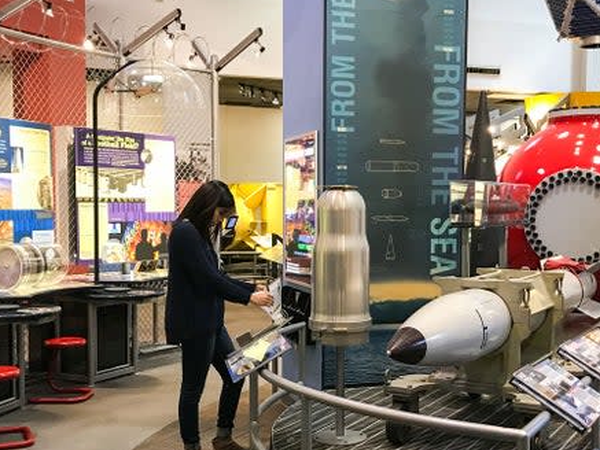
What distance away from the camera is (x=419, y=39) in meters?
5.52

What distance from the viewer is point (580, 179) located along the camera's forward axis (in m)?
4.71

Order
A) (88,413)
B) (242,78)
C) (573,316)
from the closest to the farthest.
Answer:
(573,316) → (88,413) → (242,78)

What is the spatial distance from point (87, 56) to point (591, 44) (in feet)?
27.7

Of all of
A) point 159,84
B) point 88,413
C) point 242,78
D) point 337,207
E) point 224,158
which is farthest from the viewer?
point 224,158

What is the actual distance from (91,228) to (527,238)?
15.0 ft

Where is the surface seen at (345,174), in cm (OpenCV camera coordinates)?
(30, -33, 543)

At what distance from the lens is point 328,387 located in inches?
216

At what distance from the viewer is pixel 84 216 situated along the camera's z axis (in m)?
7.96

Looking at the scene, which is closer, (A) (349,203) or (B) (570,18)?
(A) (349,203)

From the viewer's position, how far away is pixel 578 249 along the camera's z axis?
4765 millimetres

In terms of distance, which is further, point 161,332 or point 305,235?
point 161,332

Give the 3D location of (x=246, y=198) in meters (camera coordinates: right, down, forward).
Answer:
(-0.97, -0.49, 15.28)

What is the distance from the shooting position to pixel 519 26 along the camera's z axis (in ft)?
47.5

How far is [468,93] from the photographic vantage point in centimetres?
1481

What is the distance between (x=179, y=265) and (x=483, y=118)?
2435 millimetres

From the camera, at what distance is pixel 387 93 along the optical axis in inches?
216

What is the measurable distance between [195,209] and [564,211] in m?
2.15

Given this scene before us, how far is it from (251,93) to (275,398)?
488 inches

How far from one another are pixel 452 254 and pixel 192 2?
9457 millimetres

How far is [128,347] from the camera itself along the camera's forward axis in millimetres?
7419

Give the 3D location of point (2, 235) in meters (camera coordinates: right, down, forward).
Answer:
(-2.40, 0.09, 6.91)

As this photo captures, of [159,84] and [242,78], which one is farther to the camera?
[242,78]
